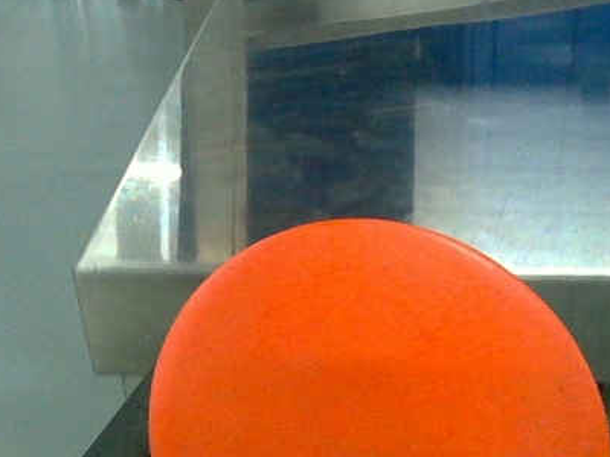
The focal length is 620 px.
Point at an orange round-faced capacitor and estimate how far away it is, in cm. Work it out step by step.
Pixel: (382, 395)
Opposite edges: (150, 399), (601, 399)
Size in pixels = 601 - 150 = 451 px
Physical size ≈ 4.8 cm
Distance = focal length · physical size / size in pixels = 620 · 4.8 / 451 = 6.6 cm
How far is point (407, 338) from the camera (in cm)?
6.4
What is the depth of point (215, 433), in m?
0.06
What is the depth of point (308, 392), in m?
0.06
